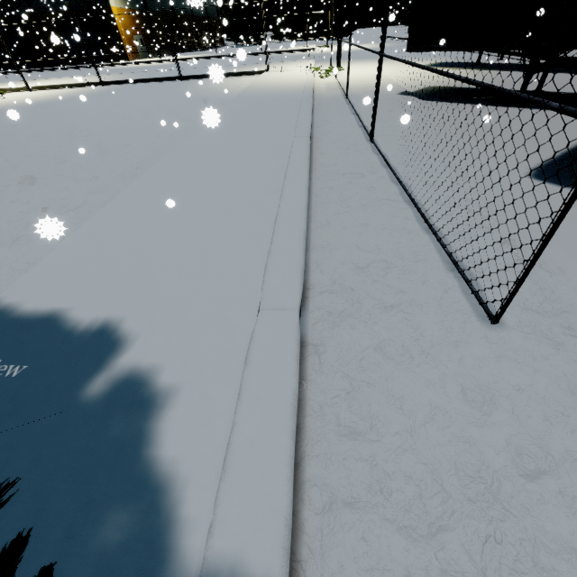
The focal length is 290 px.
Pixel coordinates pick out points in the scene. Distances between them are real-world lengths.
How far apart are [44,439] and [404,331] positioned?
2485mm

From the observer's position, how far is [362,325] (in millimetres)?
2367

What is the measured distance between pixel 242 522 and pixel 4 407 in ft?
5.71

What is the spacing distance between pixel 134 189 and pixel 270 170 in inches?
83.6

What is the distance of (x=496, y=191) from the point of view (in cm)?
427

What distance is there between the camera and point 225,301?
246 cm

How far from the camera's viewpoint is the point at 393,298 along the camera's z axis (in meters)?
2.58

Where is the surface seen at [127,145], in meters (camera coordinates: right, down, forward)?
(-3.92, -3.48, 7.04)

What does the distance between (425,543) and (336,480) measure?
0.47 meters

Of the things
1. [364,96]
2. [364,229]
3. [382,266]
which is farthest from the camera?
[364,96]

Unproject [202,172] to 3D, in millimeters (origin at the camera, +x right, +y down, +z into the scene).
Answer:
(-1439, -1936, 4820)

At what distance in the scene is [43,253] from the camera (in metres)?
3.53

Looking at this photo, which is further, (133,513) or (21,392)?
(21,392)

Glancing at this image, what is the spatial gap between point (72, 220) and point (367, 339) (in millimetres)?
4396

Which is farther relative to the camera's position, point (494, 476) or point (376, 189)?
point (376, 189)

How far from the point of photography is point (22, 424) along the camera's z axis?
1763 millimetres

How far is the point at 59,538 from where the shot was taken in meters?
1.34

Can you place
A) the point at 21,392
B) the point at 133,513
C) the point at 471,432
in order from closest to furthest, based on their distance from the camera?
the point at 133,513 → the point at 471,432 → the point at 21,392

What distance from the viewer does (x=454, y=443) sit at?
1.68 meters

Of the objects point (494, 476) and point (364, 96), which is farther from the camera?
point (364, 96)

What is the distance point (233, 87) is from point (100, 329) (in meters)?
15.2

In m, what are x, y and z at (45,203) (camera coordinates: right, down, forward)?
(-3.94, -1.38, 4.68)

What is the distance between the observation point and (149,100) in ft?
40.1
